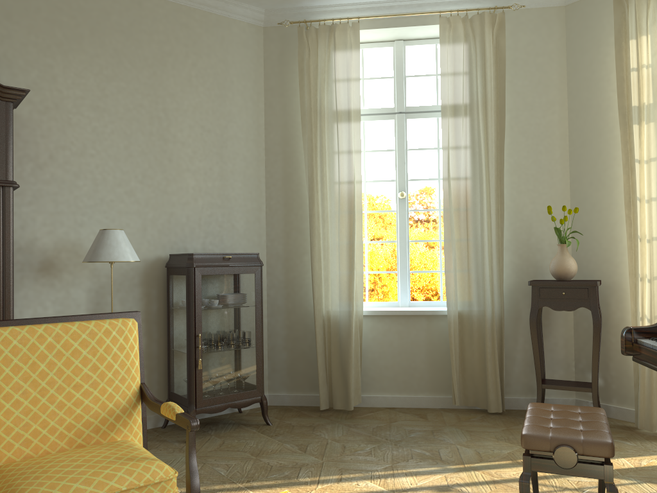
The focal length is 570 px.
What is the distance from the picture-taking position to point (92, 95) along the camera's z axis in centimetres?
434

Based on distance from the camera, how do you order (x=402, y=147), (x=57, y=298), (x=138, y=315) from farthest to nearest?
(x=402, y=147) → (x=57, y=298) → (x=138, y=315)

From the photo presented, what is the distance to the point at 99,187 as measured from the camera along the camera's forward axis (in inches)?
171

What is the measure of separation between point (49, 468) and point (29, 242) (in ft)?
8.02

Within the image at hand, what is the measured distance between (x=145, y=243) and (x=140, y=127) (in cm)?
93

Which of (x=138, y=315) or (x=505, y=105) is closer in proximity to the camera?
(x=138, y=315)

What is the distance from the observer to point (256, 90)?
17.2 feet

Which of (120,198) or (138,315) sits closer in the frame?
(138,315)

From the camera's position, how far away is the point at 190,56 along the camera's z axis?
15.9 ft

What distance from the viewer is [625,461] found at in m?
3.63

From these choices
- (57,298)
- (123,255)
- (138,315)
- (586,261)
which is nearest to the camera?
(138,315)

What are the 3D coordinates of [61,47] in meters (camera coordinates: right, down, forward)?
(-1.98, -1.47, 4.21)

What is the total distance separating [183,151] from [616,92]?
3.58m

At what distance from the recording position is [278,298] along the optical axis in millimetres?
5216

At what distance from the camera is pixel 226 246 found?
196 inches

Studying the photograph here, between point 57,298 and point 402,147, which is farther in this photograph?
point 402,147

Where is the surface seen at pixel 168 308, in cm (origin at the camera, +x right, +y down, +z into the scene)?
(-127, 49, 452)

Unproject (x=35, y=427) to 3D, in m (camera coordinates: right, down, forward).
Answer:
(-1.18, 0.73, 2.29)

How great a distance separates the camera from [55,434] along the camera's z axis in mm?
2328

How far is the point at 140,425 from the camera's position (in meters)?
2.57

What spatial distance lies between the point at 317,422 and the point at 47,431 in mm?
2612

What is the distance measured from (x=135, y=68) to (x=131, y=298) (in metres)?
1.84

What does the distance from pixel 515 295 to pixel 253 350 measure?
2.29 metres
